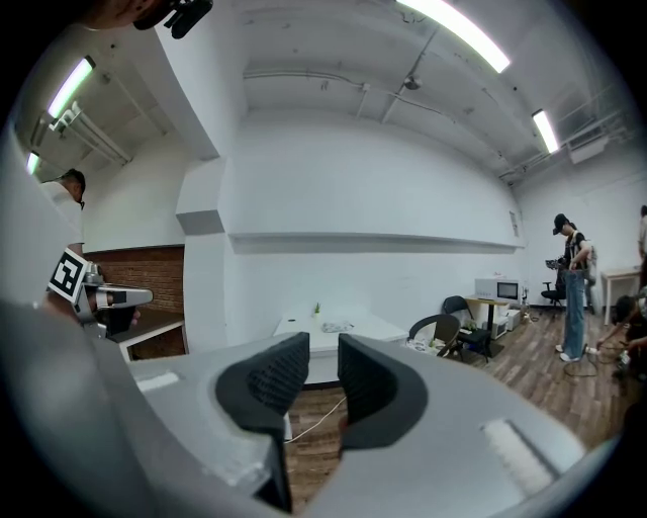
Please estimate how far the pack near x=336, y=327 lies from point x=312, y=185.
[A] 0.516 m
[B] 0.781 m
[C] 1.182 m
C
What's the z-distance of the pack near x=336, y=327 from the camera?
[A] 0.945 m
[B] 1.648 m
A
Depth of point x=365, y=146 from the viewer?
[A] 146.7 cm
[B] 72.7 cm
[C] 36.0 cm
A
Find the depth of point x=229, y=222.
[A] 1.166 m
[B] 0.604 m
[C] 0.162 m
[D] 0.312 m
A
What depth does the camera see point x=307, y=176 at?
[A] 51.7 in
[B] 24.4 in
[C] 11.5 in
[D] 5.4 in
A
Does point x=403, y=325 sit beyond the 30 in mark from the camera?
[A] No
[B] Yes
B
